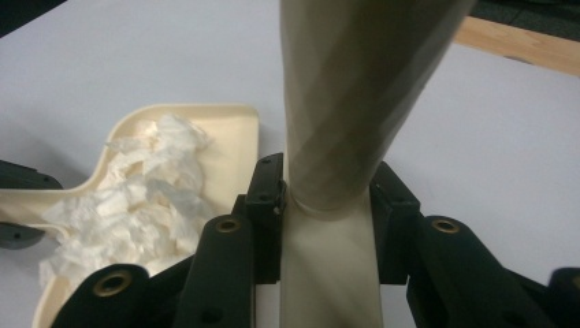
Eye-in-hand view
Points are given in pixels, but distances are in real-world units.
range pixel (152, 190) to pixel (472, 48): 34.6 cm
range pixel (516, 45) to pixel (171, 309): 44.7 cm
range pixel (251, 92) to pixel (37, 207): 19.0 cm
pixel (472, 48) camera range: 32.0 cm
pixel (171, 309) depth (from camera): 6.4 cm
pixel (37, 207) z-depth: 18.6 cm
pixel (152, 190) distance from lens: 17.6 cm
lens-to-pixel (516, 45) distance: 35.0 cm
